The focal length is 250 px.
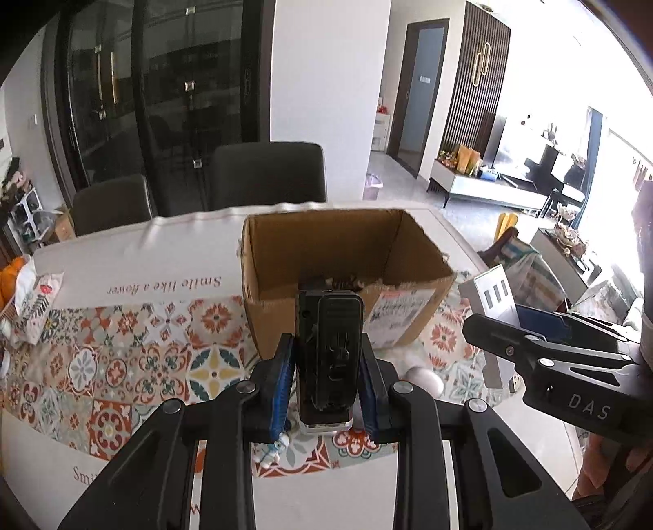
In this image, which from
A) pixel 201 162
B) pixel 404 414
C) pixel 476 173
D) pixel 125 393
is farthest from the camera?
pixel 476 173

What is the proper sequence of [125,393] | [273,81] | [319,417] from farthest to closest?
[273,81]
[125,393]
[319,417]

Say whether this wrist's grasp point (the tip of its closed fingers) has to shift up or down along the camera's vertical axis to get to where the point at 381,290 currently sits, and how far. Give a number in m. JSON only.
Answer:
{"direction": "up", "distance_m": 0.022}

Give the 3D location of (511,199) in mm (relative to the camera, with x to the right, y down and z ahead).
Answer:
(2245, -933, 2288)

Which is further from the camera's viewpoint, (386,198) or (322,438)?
(386,198)

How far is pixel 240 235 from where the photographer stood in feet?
1.744

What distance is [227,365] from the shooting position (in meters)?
0.324

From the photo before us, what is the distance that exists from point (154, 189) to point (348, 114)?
1.318 m

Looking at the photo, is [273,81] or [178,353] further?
[273,81]

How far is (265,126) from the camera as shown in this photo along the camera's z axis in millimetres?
1143

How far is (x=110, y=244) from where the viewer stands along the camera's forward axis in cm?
48.5

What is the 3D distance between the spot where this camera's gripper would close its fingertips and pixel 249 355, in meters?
0.247

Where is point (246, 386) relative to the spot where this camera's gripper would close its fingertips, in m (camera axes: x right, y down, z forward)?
(-0.026, 0.002, -0.054)

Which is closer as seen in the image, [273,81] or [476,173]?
[273,81]

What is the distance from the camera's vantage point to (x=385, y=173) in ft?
9.059

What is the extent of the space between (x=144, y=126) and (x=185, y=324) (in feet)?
4.717

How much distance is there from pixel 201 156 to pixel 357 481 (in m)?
1.636

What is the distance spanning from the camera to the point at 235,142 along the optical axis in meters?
1.270

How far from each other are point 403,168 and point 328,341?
3.408 metres

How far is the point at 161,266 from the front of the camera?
0.446 metres

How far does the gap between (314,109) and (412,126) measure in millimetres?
2611

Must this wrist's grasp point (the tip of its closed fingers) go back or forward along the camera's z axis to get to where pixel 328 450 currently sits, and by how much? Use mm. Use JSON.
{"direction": "forward", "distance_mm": 125}

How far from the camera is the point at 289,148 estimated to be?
71.0cm

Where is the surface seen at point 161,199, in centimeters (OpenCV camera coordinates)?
(-110.7, -52.9, 138.7)

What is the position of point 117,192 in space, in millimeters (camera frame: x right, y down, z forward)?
(-624, -256, 534)

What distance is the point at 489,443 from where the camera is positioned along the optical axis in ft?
0.153

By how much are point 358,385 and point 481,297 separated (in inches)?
3.60
